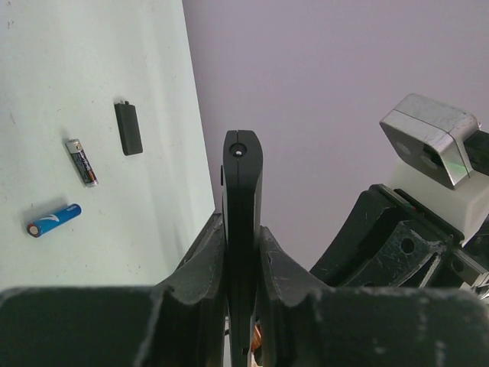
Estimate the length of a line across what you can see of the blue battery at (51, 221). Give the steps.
Real span ≈ 4.2 cm
Opposite edges: (28, 233), (79, 207)
Span in pixels = √((79 − 28)² + (233 − 207)²) = 57 px
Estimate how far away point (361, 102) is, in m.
0.690
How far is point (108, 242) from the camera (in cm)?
28.4
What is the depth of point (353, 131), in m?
0.708
